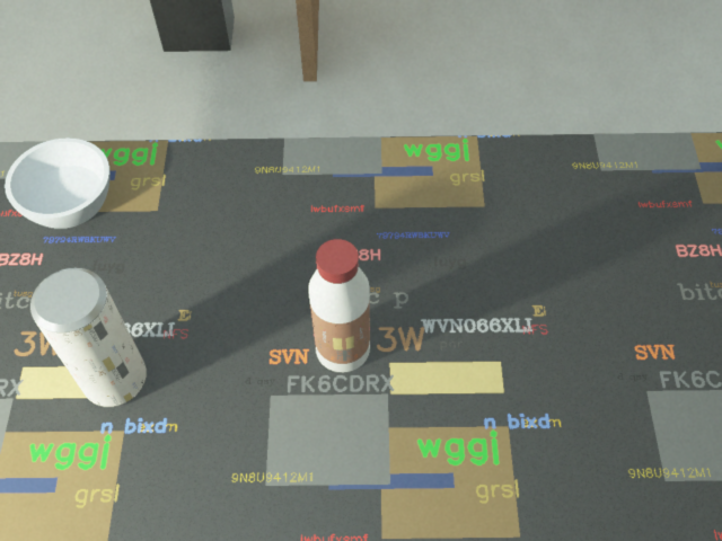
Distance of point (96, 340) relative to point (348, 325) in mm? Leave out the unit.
183
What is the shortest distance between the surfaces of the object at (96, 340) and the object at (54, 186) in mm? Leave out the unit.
131
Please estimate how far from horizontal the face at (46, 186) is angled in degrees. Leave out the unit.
0
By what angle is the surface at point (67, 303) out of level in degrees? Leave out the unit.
0
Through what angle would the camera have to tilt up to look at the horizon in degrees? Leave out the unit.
57
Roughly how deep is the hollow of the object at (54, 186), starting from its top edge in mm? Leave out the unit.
26
